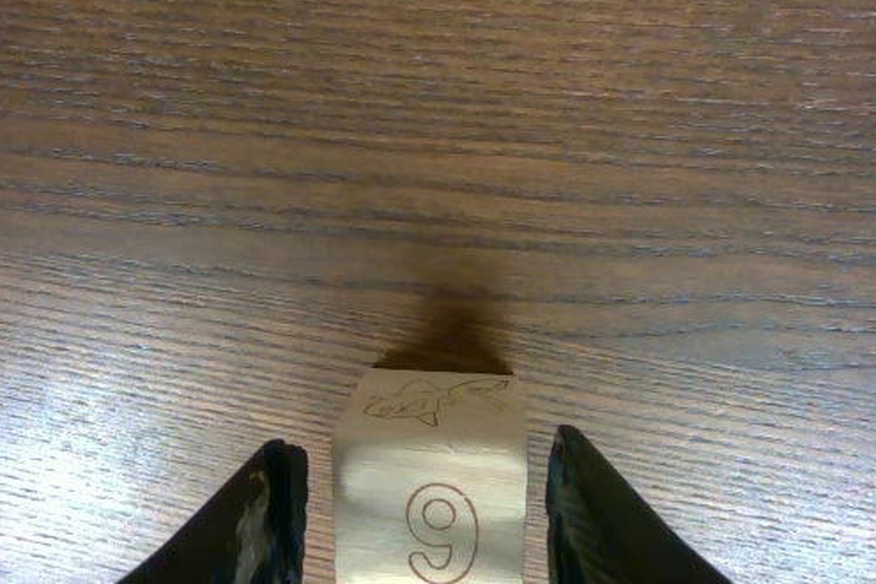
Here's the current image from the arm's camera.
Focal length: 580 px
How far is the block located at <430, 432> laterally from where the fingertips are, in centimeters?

right 0.5 centimetres

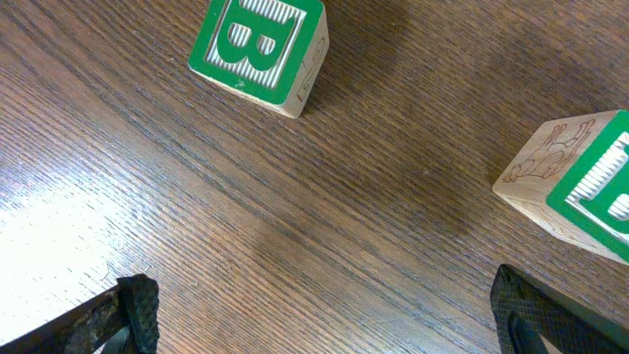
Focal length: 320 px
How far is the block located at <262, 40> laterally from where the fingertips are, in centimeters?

left 1.3 centimetres

